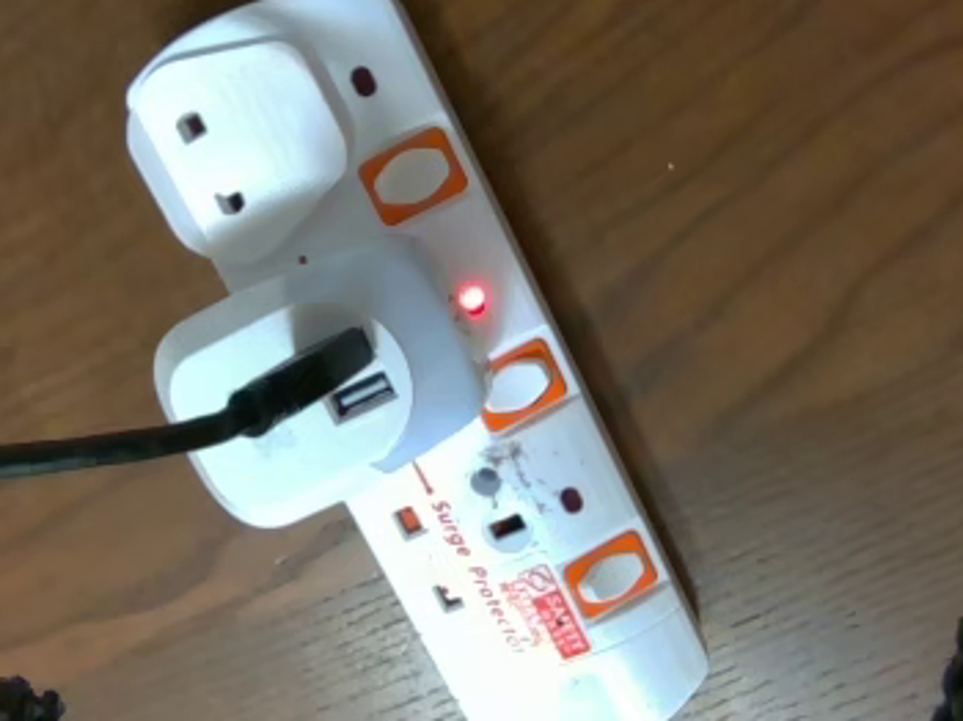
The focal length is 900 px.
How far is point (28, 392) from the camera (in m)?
0.259
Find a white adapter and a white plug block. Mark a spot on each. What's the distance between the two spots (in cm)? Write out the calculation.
White adapter: pixel (295, 138), depth ~ 19.7 cm
White plug block: pixel (235, 125), depth ~ 19.8 cm
Gap across the image ~ 1.4 cm
Depth gap = 19.8 - 19.7 = 0.1 cm
Distance = sqrt(gap across the image**2 + depth gap**2) = sqrt(1.4**2 + 0.1**2) = 1.4 cm
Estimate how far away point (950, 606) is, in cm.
23.9
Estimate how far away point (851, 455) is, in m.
0.232
